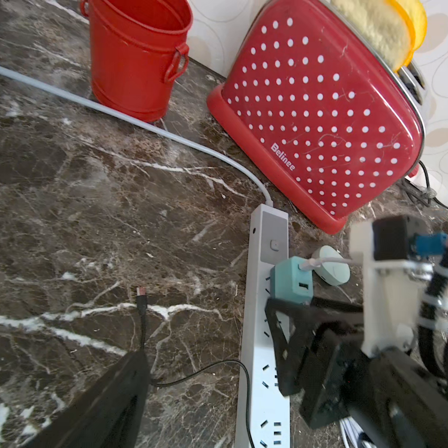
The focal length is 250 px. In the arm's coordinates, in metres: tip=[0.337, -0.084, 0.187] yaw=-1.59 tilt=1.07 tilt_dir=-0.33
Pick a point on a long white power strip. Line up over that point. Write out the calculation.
Long white power strip: pixel (269, 409)
Spot straight below the gripper: (164, 373)
Gap right in the picture: about 0.094 m
Gap up in the picture: about -0.028 m
Picture right, in the arm's axes = (cos(yaw), sin(yaw)) = (cos(-1.59), sin(-1.59)) = (-0.019, -1.000)
Picture up, in the arm's axes = (-sin(yaw), cos(yaw)) = (1.000, -0.019)
Move = gap right * picture right + gap up * picture up = 0.094 * (-0.019, -1.000) + (-0.028) * (1.000, -0.019) = (-0.030, -0.093) m
Goal = tip + move = (0.337, -0.084) + (-0.030, -0.093) = (0.307, -0.177) m
Length of the move = sqrt((-0.030)^2 + (-0.093)^2) = 0.098 m
Lined up before the move (within 0.02 m)? 0.098 >= 0.02, so no
